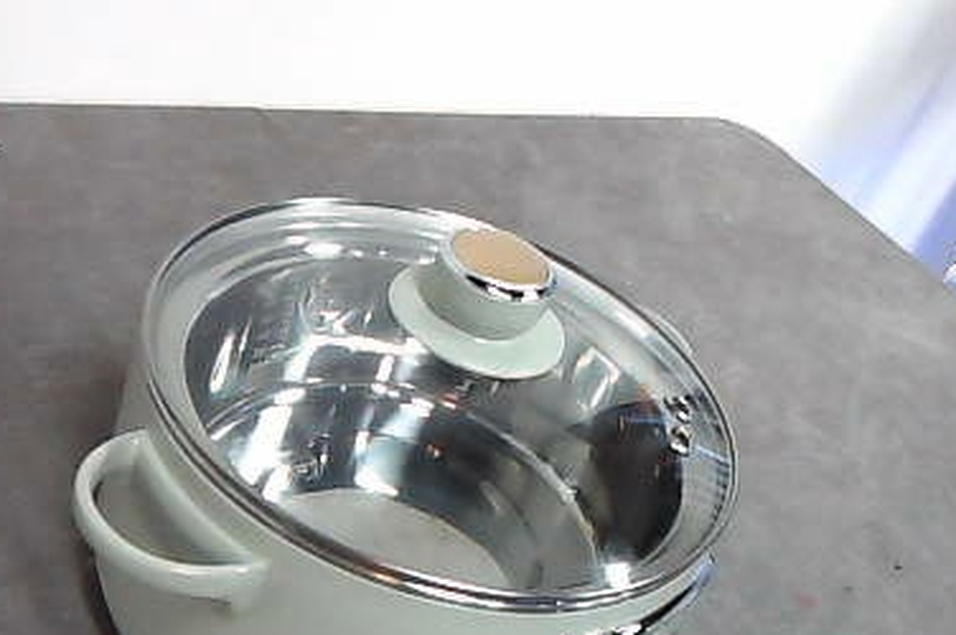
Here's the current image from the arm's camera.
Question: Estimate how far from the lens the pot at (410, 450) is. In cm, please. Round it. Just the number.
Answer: 57

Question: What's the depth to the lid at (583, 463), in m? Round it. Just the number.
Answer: 0.54

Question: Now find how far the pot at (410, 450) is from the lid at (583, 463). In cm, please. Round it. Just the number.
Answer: 9

